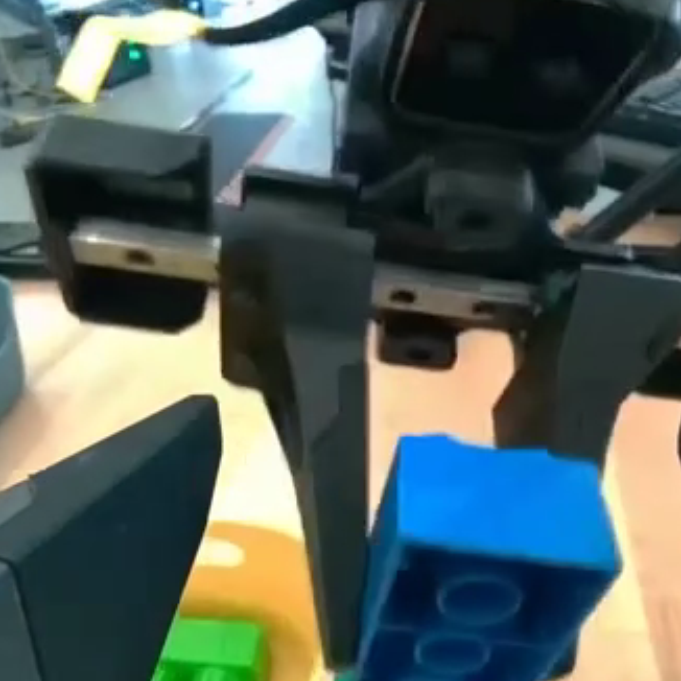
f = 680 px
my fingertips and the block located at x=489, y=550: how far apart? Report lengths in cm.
2.1
